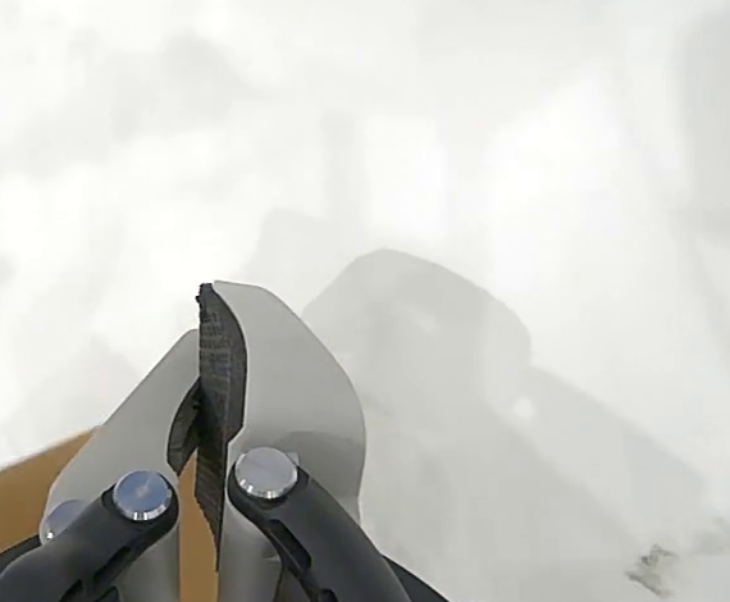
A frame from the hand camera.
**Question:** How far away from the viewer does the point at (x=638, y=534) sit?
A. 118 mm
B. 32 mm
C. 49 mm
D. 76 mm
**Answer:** A

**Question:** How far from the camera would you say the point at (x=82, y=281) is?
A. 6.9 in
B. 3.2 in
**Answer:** A

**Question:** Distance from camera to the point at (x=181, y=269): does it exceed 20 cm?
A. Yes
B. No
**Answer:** B

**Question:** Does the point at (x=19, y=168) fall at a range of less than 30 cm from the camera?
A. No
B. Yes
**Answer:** B

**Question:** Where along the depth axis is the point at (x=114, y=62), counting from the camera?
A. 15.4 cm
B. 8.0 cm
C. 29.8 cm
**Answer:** A

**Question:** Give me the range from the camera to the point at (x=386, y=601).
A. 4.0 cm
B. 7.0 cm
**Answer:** B

